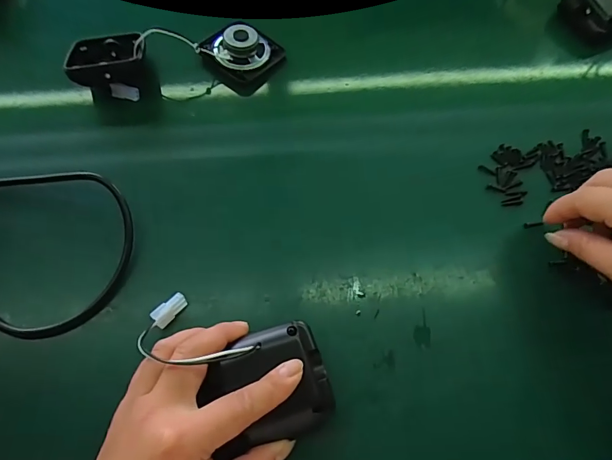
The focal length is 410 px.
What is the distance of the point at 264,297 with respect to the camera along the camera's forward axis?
295 mm

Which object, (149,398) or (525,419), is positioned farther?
(525,419)

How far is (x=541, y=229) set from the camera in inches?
12.67

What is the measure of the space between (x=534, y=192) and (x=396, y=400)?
0.682 feet

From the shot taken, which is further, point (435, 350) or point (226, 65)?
point (226, 65)

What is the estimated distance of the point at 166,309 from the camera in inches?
10.89

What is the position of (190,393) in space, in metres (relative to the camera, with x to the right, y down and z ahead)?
(-0.064, 0.091, 0.225)

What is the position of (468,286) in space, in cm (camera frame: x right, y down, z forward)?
(12.1, 4.3, 30.3)

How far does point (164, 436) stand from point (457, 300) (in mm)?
212

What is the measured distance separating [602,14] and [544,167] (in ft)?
0.655

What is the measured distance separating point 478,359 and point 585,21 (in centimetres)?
38.0

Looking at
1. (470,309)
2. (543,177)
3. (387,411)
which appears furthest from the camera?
(543,177)

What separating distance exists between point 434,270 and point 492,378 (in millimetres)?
83

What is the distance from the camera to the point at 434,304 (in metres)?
0.297

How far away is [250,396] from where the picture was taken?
8.72 inches

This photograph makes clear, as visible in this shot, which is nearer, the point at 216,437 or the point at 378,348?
the point at 216,437

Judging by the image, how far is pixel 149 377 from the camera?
0.234 metres

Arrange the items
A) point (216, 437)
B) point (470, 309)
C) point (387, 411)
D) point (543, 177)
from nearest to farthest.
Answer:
point (216, 437) < point (387, 411) < point (470, 309) < point (543, 177)

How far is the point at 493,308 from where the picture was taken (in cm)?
29.7

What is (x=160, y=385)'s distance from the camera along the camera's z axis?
22.7 centimetres

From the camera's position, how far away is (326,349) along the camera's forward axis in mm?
281

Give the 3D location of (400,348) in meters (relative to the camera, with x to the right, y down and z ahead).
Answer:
(0.066, 0.083, 0.282)

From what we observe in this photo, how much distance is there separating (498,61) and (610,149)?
55.7cm
